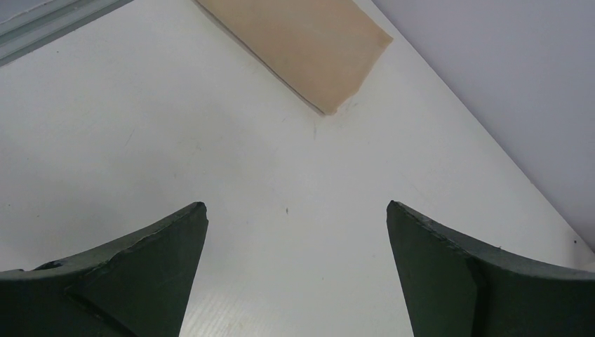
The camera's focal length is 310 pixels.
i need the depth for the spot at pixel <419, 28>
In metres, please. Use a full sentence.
The camera's distance to the spot at pixel <419, 28> comes out to 0.553 metres.
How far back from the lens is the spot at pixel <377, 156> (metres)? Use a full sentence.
Looking through the camera, the spot at pixel <377, 156> is about 0.458 metres away.
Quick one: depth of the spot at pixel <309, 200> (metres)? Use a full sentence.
The spot at pixel <309, 200> is at a depth of 0.381 metres.
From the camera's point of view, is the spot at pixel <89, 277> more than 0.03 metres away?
Yes
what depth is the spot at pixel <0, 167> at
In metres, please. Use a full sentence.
Along the camera's viewing axis, the spot at pixel <0, 167> is 0.253 metres out.
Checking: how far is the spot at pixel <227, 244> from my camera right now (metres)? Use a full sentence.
The distance from the camera to the spot at pixel <227, 244> is 0.318 metres.
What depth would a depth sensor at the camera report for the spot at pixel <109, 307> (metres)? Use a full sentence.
As far as I can tell, the spot at pixel <109, 307> is 0.073 metres from the camera.
